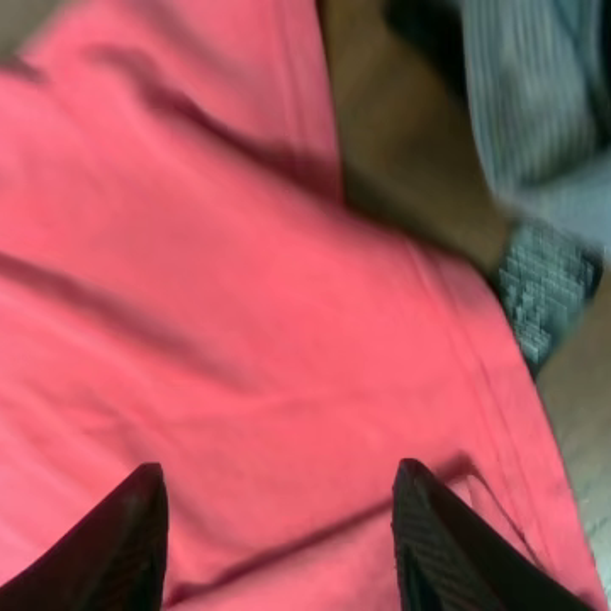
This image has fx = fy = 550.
Along the gripper's pointing direction, the red fabric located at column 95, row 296 lies ahead of the fingertips by 161 millimetres.
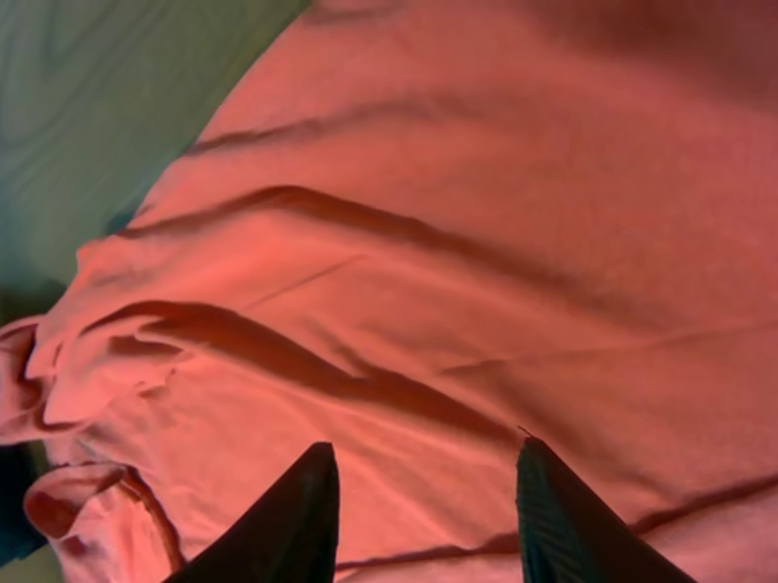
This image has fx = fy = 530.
Along the gripper's pointing direction, the red cloth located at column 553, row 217 lies ahead of the fingertips by 134 millimetres.
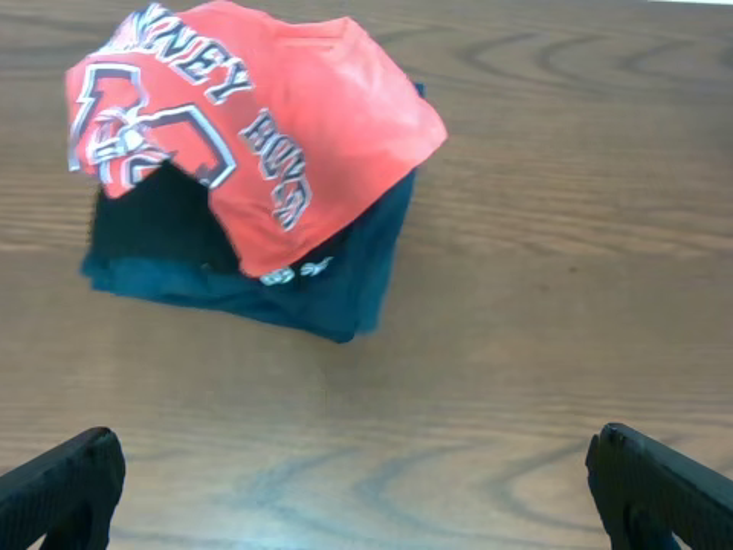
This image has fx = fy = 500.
Along the gripper's pointing direction, the red garment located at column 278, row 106 lies ahead of the fingertips by 327 millimetres.
